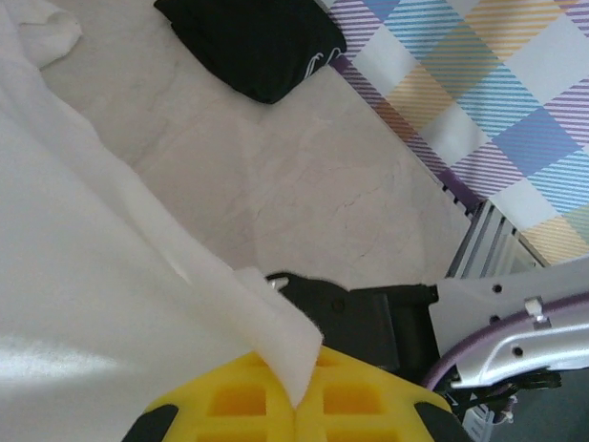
The real-world distance between point 483,264 and point 546,142 is approximately 0.211 m.
The camera's distance to point 546,142 comes out to 0.577 m.
A straight line from point 524,181 to point 463,326 would be 0.515 m long.
